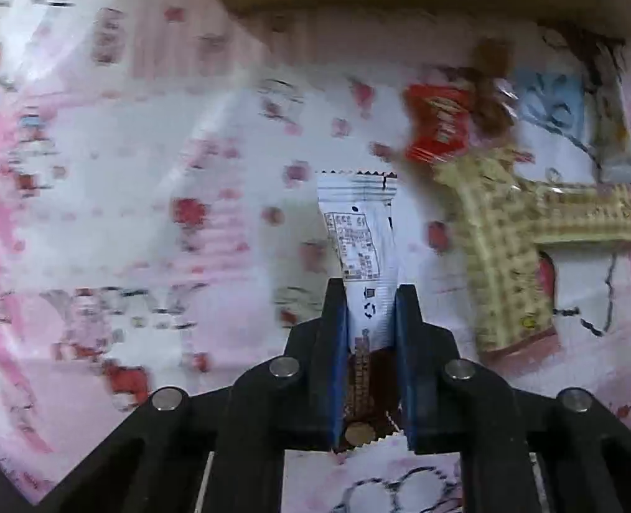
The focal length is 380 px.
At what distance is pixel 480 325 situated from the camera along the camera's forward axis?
14.3 cm

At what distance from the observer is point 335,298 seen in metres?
0.11

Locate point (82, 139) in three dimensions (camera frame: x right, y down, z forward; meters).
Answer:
(-0.104, -0.045, 0.139)

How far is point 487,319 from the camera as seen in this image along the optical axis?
0.455ft

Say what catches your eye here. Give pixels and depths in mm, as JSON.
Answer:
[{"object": "white wrapper", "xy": [368, 247], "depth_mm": 115}]

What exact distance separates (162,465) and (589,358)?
0.18m

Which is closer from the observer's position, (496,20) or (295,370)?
(295,370)

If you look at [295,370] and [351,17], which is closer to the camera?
[295,370]

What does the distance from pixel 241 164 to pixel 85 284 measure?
0.09 meters

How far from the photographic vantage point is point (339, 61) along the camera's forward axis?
14.6 cm

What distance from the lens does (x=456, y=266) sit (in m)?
0.15

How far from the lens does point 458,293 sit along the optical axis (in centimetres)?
14.9

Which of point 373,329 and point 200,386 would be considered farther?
point 200,386

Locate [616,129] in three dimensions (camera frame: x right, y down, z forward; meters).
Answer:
(0.155, -0.061, 0.146)

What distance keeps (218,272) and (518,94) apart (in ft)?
0.51

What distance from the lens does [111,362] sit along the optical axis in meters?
0.14

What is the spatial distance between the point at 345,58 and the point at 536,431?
15.0 cm

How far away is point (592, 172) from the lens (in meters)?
0.15
